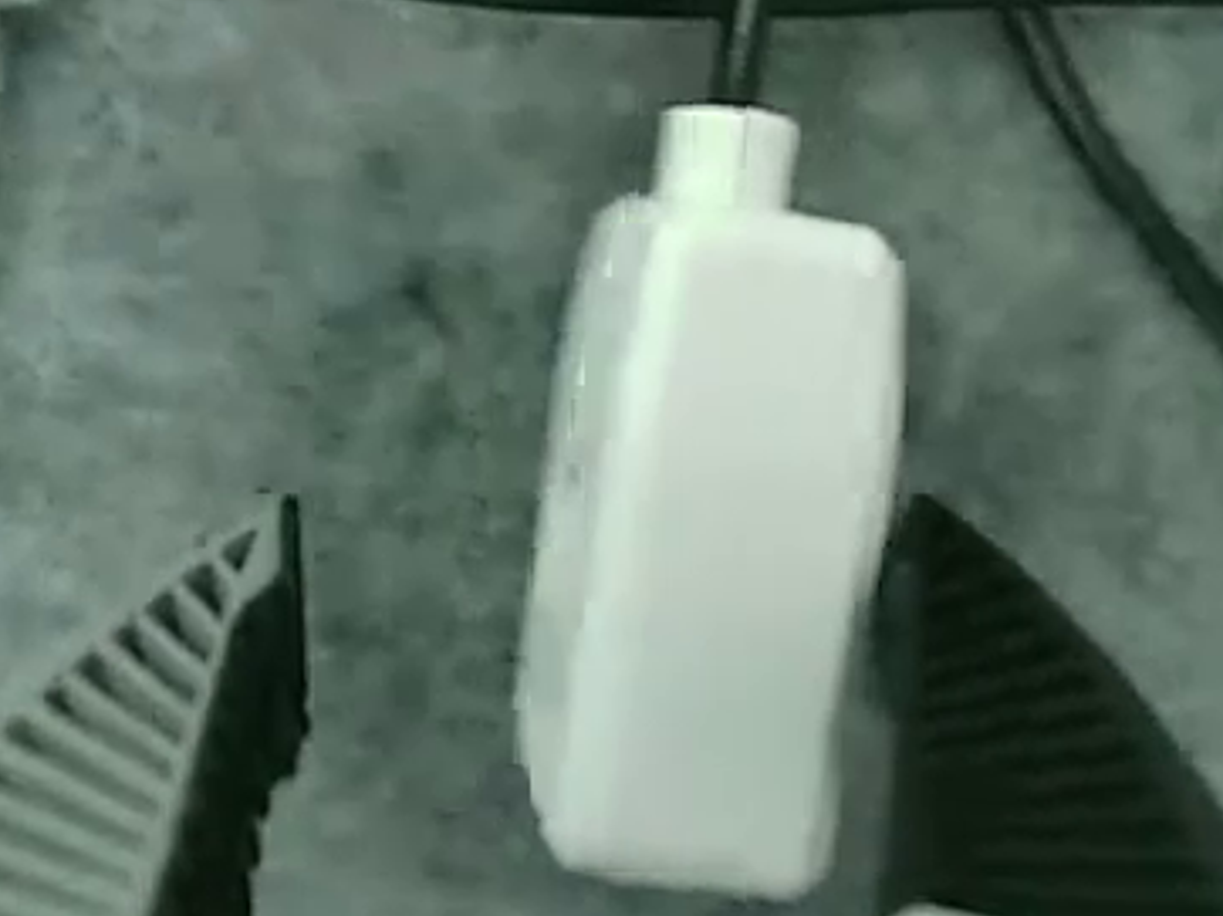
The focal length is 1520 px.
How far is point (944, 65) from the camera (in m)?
0.141
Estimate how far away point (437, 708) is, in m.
0.136
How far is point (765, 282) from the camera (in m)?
0.111
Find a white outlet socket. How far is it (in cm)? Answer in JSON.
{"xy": [714, 549], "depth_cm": 11.2}
